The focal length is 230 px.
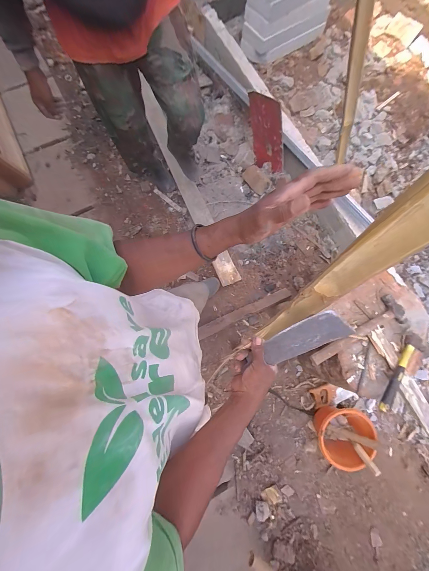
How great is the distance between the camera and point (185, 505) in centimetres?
34.1

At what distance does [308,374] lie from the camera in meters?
1.205

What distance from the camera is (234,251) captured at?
1359mm

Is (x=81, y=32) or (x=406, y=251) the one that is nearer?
(x=406, y=251)

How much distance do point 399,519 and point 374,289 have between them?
3.764ft

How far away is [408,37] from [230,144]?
131.2cm

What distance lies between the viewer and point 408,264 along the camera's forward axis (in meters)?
1.232

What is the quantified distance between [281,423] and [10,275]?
1.346m

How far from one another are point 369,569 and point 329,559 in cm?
16.0

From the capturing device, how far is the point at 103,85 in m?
0.795

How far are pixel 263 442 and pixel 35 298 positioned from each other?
1360 mm

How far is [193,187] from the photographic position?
56.63 inches

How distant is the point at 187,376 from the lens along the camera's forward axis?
384 millimetres

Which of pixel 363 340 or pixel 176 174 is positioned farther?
pixel 176 174

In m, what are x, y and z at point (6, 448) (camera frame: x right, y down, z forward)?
(-0.121, 0.095, 0.133)

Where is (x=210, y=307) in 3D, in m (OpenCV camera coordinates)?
(-0.023, 0.127, 1.291)

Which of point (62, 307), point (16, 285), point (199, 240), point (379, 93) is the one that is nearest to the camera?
point (16, 285)

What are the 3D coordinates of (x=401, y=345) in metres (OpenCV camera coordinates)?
(0.587, 0.190, 0.717)

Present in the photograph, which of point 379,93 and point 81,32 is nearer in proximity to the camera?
point 81,32

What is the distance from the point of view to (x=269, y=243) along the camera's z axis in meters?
1.363

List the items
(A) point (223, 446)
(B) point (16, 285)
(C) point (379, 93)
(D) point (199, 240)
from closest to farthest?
(B) point (16, 285) → (D) point (199, 240) → (A) point (223, 446) → (C) point (379, 93)

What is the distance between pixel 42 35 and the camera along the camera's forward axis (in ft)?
5.123

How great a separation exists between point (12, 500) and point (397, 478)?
1577 millimetres
